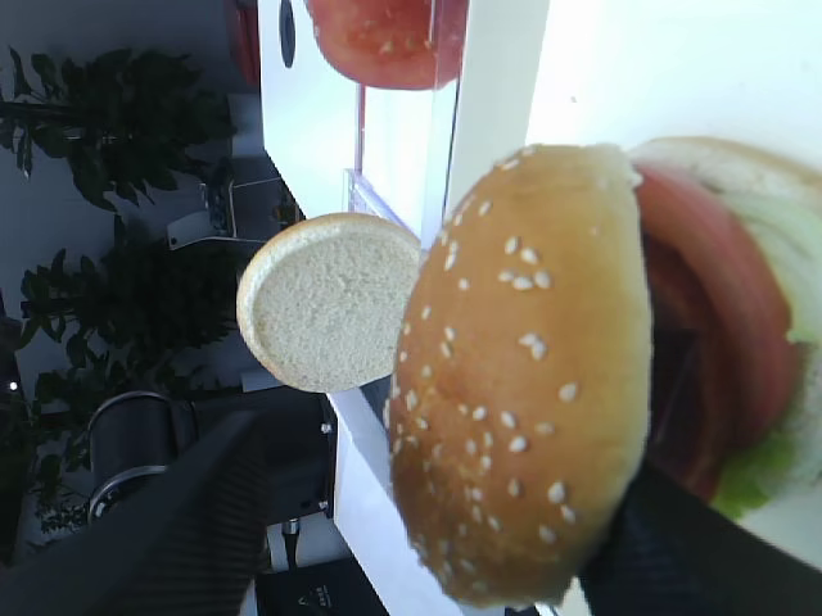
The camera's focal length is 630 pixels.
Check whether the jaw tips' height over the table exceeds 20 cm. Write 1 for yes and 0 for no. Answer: 0
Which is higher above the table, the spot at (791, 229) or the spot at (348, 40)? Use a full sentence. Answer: Of the spot at (791, 229) and the spot at (348, 40), the spot at (348, 40) is higher.
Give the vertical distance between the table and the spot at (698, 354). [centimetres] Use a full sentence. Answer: Measured up from the table, the spot at (698, 354) is at 3.2 cm.
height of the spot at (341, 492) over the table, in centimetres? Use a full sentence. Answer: Measured up from the table, the spot at (341, 492) is at 2.1 cm.
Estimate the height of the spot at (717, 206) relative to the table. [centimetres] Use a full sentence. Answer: Measured up from the table, the spot at (717, 206) is at 2.6 cm.
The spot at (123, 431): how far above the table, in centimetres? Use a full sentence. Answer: Relative to the table, the height of the spot at (123, 431) is 15.5 cm.
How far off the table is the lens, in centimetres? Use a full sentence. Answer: The camera is 11.9 cm above the table.
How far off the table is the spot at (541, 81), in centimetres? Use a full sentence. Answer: Measured up from the table, the spot at (541, 81) is at 0.0 cm.
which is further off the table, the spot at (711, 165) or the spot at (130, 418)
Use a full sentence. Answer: Of the spot at (711, 165) and the spot at (130, 418), the spot at (130, 418) is higher.
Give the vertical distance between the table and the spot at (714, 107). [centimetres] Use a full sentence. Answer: Measured up from the table, the spot at (714, 107) is at 0.0 cm.
